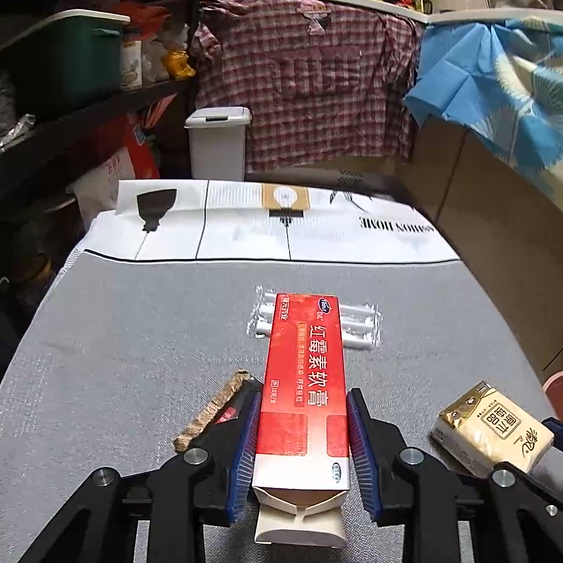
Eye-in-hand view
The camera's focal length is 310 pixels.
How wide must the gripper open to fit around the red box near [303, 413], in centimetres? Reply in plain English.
In reality, the red box near [303, 413] is 3 cm wide.
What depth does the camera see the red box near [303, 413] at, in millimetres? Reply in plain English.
The estimated depth of the red box near [303, 413] from the camera is 115 mm.
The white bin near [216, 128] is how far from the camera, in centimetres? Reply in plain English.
Along the camera's viewing axis, the white bin near [216, 128] is 76 cm out.
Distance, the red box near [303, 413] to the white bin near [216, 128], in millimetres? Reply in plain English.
The vector from the red box near [303, 413] to the white bin near [216, 128] has a length of 908 mm.
